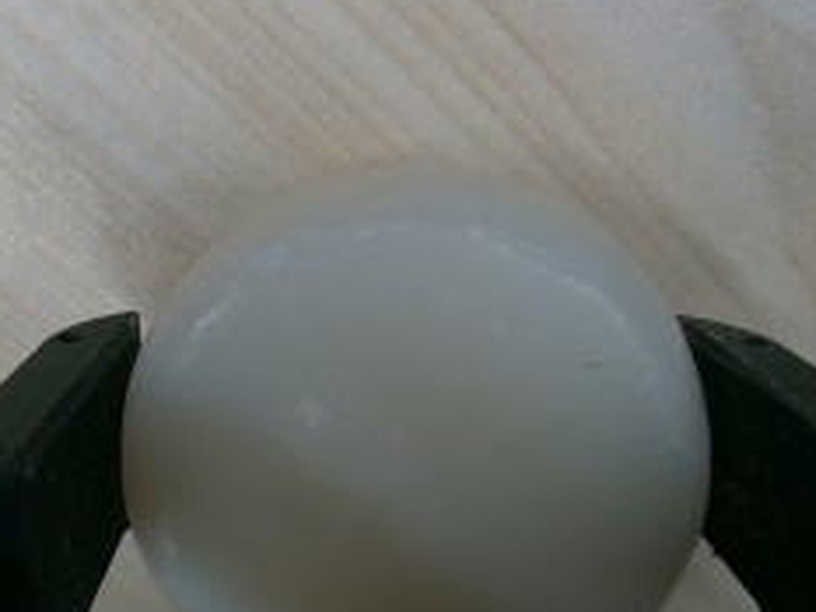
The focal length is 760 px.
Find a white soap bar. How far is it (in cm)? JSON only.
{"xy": [415, 421], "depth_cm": 7.6}
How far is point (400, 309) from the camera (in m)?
0.07
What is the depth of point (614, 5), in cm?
9.7
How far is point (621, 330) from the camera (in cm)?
7.4
